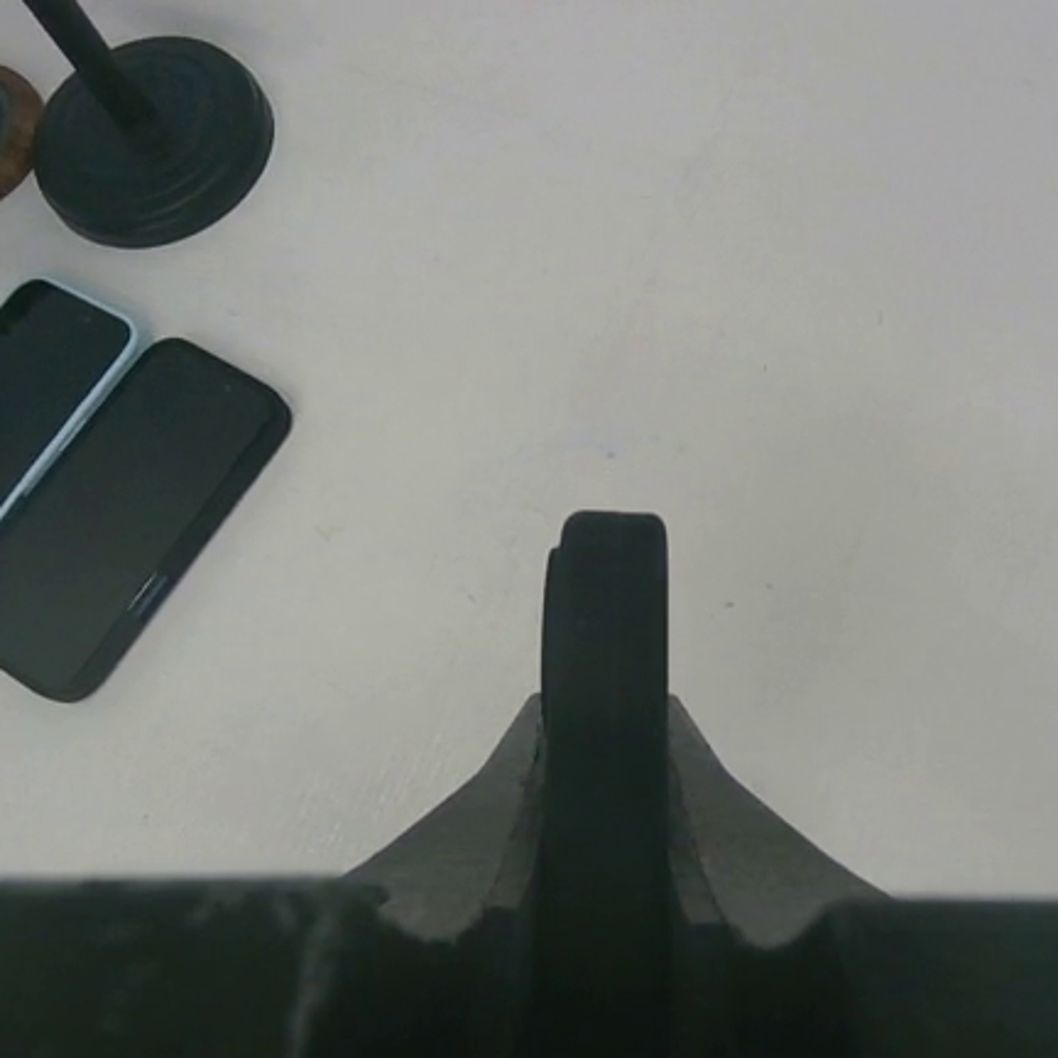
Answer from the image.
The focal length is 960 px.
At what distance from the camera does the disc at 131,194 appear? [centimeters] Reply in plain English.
In camera coordinates, the disc at 131,194 has a depth of 42.5 cm.
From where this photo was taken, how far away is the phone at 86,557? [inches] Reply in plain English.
In camera coordinates, the phone at 86,557 has a depth of 14.8 in.
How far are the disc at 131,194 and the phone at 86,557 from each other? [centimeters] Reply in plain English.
The estimated distance from the phone at 86,557 to the disc at 131,194 is 17.2 cm.
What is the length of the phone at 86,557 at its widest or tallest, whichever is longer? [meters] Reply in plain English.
The physical length of the phone at 86,557 comes to roughly 0.150 m.
